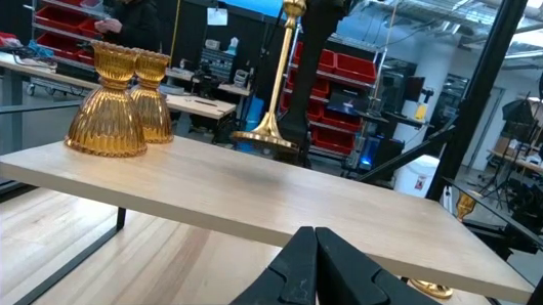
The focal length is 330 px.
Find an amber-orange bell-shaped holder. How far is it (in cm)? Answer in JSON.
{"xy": [106, 132], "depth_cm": 28.5}
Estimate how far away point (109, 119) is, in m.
0.287
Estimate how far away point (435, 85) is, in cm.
377.8
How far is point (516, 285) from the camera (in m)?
0.240
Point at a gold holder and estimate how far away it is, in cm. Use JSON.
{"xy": [147, 96], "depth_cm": 35.4}
